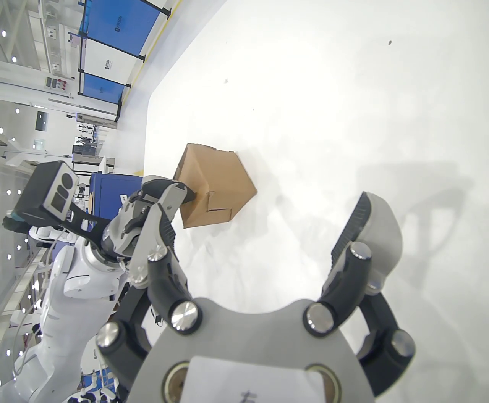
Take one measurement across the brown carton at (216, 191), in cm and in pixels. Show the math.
True span ≈ 11.4 cm
Edges: (206, 145), (223, 222)
Span in the image = √((223 - 206)² + (222 - 145)²) = 79 px
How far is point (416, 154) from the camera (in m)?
0.141
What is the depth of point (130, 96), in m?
4.089
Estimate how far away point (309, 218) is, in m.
0.201
